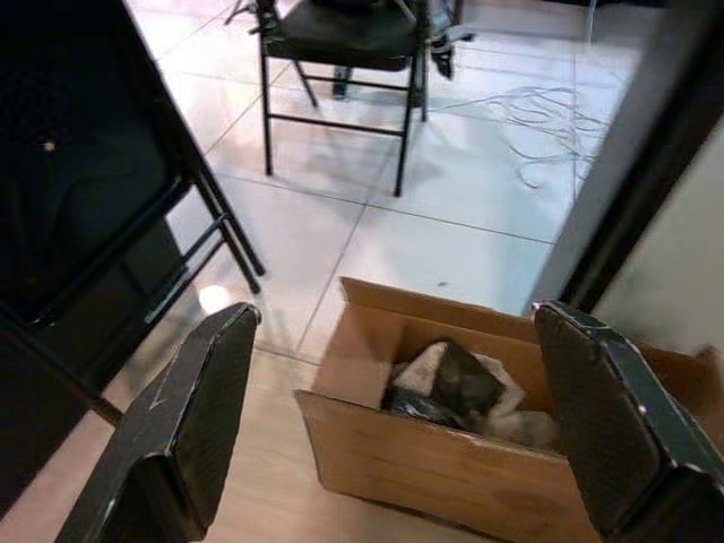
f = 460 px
For pixel column 623, row 515 and pixel column 553, row 369, whose distance to the camera is larger?
Pixel column 553, row 369
Is the distance from the camera to pixel column 453, row 436 smaller than the distance from the camera to pixel column 439, row 45? (yes/no)
Yes
Find the depth of pixel column 556, row 128. A rough figure will do.
1.48 metres
Quick one: pixel column 257, row 290 nearer the lens than pixel column 491, row 327? (yes/no)
No
Could you work out the distance between pixel column 491, row 327 and pixel column 623, row 515? A rough figure will do.
0.53 metres
